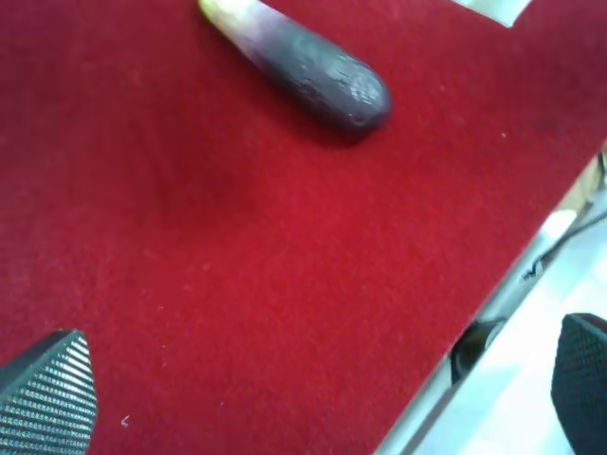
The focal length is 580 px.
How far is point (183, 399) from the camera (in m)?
0.34
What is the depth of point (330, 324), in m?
0.36
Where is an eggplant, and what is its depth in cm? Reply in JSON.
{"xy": [314, 71], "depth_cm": 35.9}
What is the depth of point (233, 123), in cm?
38.7
